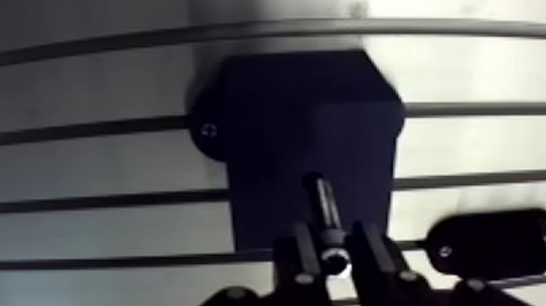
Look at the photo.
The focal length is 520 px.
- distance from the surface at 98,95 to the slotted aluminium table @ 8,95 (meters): 0.055
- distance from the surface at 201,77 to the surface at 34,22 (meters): 0.096
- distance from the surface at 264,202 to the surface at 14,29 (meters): 0.164
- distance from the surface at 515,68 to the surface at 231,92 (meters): 0.172
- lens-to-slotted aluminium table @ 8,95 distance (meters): 0.270
